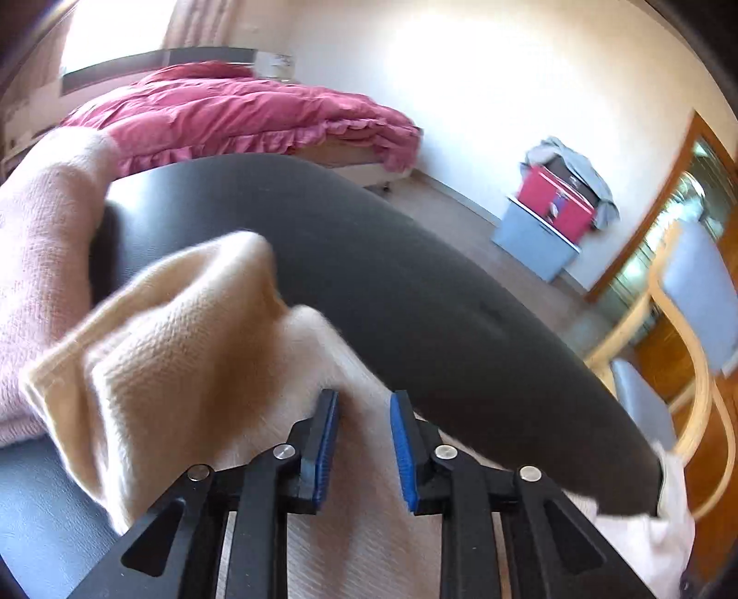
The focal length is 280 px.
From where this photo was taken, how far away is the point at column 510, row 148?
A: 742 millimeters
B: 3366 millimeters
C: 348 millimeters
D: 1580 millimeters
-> D
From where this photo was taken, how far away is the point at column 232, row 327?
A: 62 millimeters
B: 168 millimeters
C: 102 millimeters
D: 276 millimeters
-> C
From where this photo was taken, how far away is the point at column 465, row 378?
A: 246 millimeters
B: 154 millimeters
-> B
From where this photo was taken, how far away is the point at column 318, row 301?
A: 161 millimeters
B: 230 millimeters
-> A
